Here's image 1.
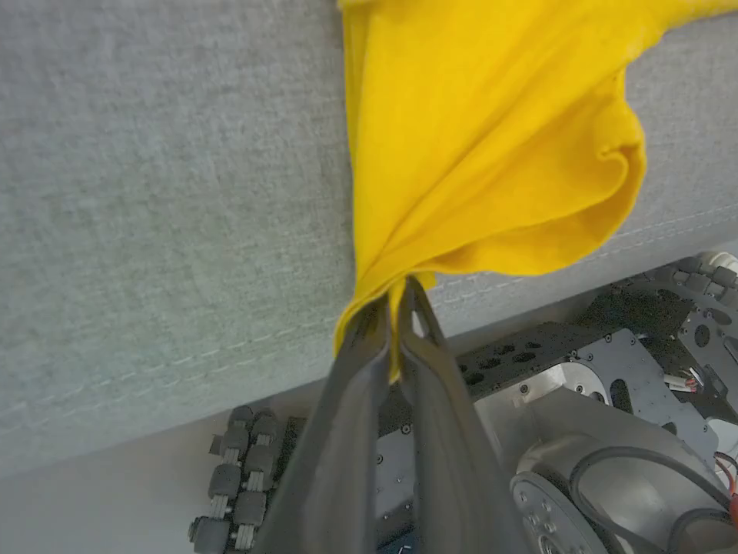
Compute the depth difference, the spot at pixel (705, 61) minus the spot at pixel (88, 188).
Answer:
3.8 cm
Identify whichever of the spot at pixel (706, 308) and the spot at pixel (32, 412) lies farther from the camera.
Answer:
the spot at pixel (706, 308)
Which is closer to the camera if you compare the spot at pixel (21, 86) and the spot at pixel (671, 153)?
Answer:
the spot at pixel (21, 86)
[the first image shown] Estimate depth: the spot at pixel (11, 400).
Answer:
8.9 cm
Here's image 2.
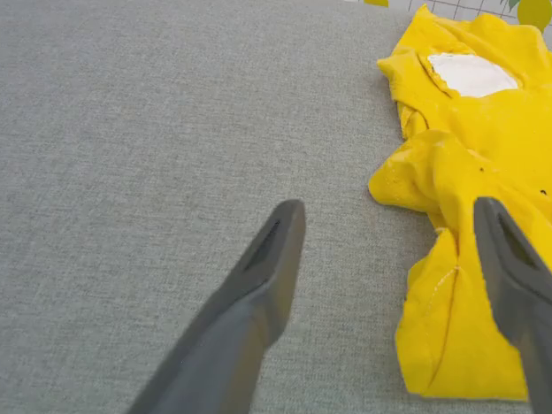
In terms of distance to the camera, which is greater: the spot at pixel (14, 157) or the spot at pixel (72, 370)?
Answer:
the spot at pixel (14, 157)
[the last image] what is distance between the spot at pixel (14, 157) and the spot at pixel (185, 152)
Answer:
8.3 cm
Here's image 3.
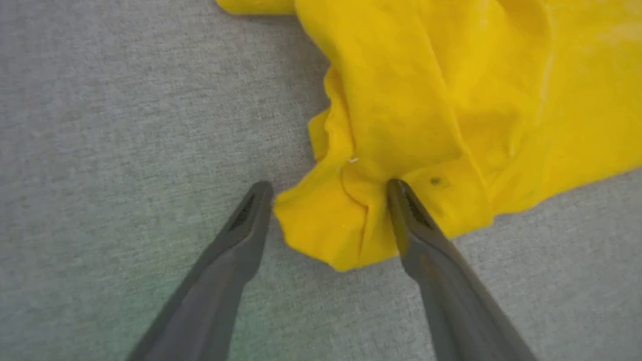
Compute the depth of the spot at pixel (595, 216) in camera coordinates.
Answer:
12.2 cm
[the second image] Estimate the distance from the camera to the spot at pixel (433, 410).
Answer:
16.4 cm
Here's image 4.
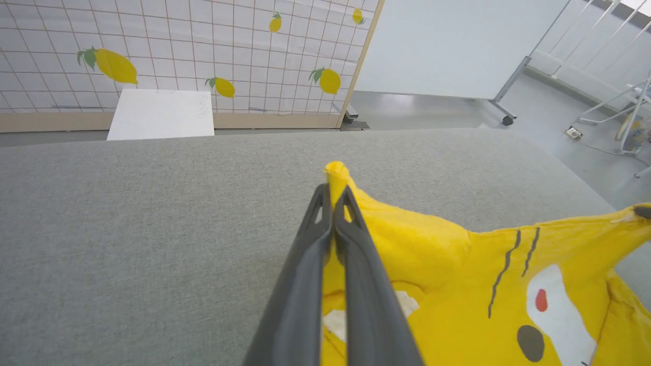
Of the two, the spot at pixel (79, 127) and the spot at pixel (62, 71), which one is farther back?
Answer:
the spot at pixel (79, 127)
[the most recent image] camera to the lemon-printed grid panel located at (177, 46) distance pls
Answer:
60.8 cm
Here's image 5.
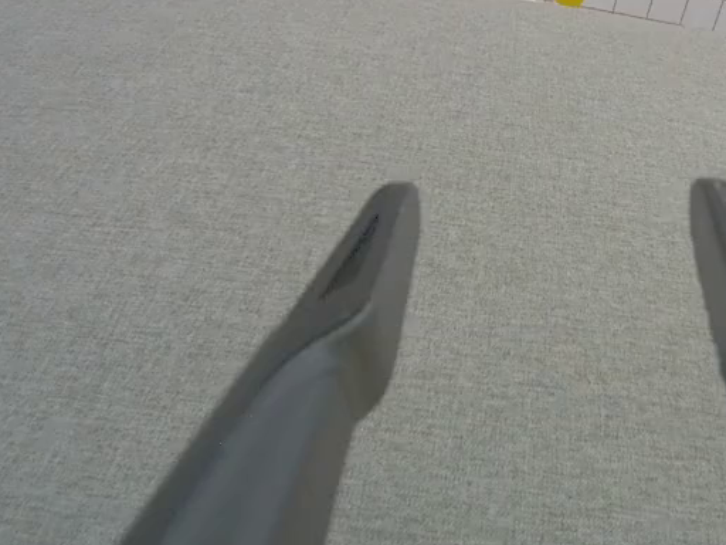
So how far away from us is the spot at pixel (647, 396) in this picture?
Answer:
22.0 cm
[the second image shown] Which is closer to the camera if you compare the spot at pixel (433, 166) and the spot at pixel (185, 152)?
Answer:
the spot at pixel (433, 166)
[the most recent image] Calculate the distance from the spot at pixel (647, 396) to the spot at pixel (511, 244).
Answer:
7.6 cm
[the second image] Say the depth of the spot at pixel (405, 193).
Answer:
20.9 cm
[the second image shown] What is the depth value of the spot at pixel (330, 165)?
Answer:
23.8 cm
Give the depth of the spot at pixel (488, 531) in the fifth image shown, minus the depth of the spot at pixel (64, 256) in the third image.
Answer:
11.3 cm
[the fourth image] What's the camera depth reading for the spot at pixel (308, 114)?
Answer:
91.3 cm
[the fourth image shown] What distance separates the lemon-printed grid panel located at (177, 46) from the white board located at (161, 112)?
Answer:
17.1 cm
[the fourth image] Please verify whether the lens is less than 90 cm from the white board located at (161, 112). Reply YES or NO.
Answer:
YES
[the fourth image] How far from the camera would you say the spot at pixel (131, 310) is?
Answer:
15.9 cm
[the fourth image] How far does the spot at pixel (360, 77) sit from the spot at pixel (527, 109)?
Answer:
162.4 cm
